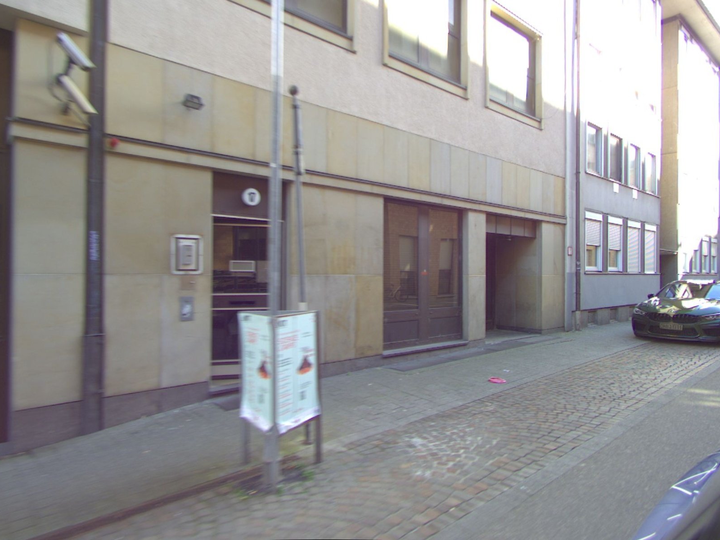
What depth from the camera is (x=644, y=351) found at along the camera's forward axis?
9206 mm

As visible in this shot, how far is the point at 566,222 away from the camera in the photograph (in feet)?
39.0

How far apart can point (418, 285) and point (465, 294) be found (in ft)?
4.55

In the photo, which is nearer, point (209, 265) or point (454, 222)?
point (209, 265)

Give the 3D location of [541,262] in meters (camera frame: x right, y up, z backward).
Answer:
(4.58, 0.20, -11.72)

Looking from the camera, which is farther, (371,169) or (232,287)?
(371,169)

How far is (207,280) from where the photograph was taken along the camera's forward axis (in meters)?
5.96

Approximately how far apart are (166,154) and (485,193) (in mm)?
6539

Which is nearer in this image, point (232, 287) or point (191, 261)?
point (191, 261)

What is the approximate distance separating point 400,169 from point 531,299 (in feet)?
18.5

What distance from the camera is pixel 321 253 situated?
21.7ft

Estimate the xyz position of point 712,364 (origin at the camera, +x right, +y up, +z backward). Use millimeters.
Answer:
(5815, -1500, -7886)

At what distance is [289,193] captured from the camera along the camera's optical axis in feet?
20.6

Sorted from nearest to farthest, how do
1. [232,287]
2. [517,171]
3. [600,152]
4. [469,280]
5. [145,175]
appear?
[145,175] < [232,287] < [469,280] < [517,171] < [600,152]

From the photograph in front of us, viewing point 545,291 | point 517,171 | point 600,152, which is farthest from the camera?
point 600,152

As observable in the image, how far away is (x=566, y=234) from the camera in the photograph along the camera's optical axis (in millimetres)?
11836

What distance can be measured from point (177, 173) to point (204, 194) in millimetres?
401

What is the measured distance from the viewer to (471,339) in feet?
29.7

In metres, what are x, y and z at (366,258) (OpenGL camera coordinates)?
(0.09, 0.18, -7.22)

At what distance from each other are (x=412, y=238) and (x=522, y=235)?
4.24 metres

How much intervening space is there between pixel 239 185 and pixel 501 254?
8.11 metres

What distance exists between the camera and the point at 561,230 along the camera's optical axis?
38.4ft

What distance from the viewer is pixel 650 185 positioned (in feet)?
52.6
